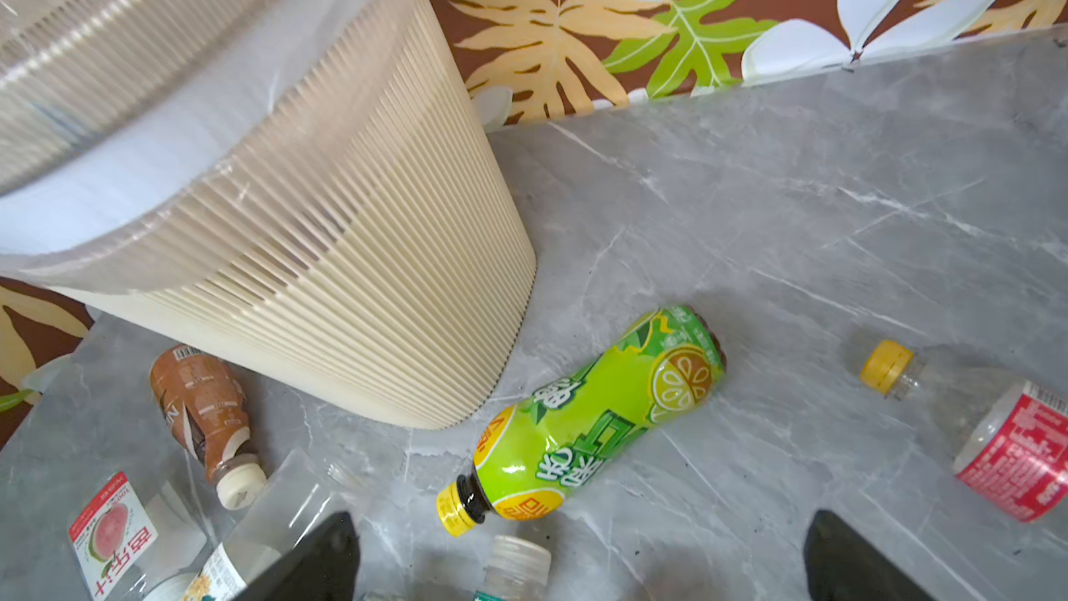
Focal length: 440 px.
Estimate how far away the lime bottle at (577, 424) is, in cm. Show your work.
True size ≈ 20.6 cm
Edges: (441, 524), (708, 329)
Size in the image = √((708 − 441)² + (524 − 329)²) = 331 px
Distance = focal length × true size ÷ size in the image = 440 × 20.6 ÷ 331 = 27.4 cm
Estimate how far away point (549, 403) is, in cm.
28.3
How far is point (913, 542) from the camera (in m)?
0.250
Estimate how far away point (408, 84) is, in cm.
23.3
